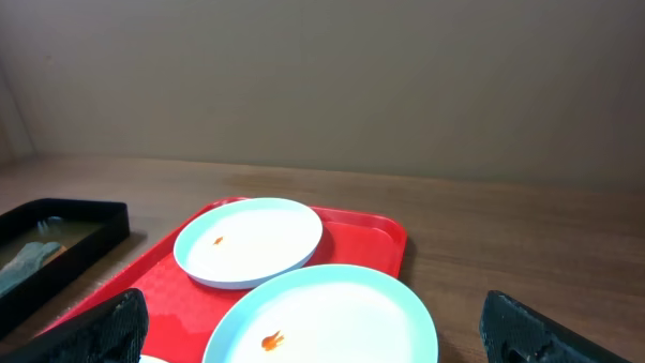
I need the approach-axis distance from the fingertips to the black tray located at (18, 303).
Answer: 18.8 centimeters
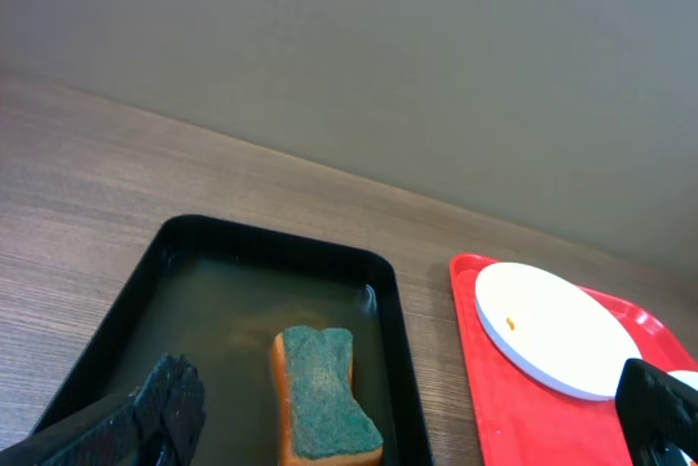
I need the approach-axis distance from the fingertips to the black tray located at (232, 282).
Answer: 21.5 centimeters
